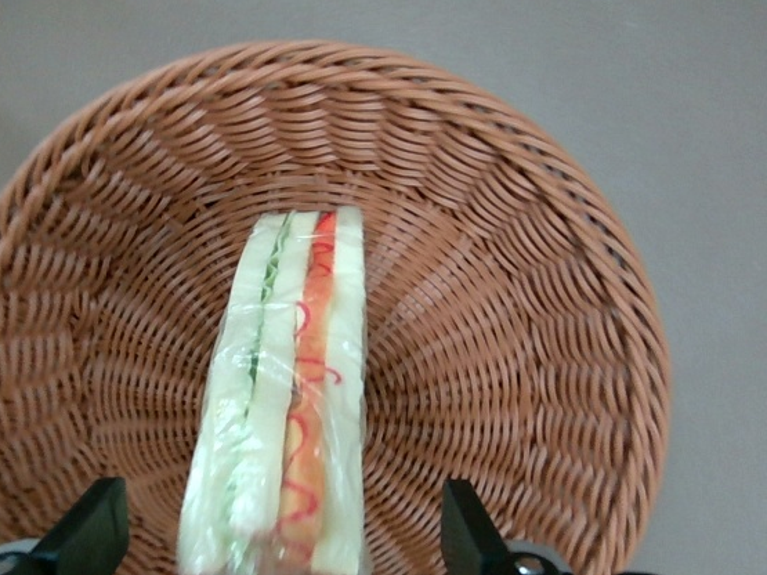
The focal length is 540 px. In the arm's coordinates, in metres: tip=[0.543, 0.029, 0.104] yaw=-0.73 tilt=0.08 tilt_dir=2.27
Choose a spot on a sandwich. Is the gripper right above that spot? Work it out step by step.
Sandwich: at (283, 419)
Spot straight below the gripper: (288, 487)
Error right in the picture ≈ -0.002 m
Error up in the picture ≈ 0.021 m
Picture right, in the arm's axes = (cos(yaw), sin(yaw)) = (cos(-0.73), sin(-0.73)) = (0.745, -0.667)
Picture up, in the arm's axes = (-sin(yaw), cos(yaw)) = (0.667, 0.745)
Move = error right · picture right + error up · picture up = -0.002 · (0.745, -0.667) + 0.021 · (0.667, 0.745) = (0.013, 0.017) m
Target = tip + move = (0.543, 0.029) + (0.013, 0.017) = (0.556, 0.046) m
Distance to move = √(0.013² + 0.017²) = 0.021 m
Lined up (within 0.02 m)? 0.021 ≥ 0.02, so no
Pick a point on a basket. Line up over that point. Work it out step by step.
Basket: at (49, 322)
Spot straight below the gripper: (288, 487)
Error right in the picture ≈ -0.121 m
Error up in the picture ≈ 0.038 m
Picture right, in the arm's axes = (cos(yaw), sin(yaw)) = (cos(-0.73), sin(-0.73)) = (0.745, -0.667)
Picture up, in the arm's axes = (-sin(yaw), cos(yaw)) = (0.667, 0.745)
Move = error right · picture right + error up · picture up = -0.121 · (0.745, -0.667) + 0.038 · (0.667, 0.745) = (-0.065, 0.109) m
Target = tip + move = (0.543, 0.029) + (-0.065, 0.109) = (0.478, 0.138) m
Distance to move = √((-0.065)² + 0.109²) = 0.127 m
Lined up before moving (within 0.02 m)? 0.127 ≥ 0.02, so no
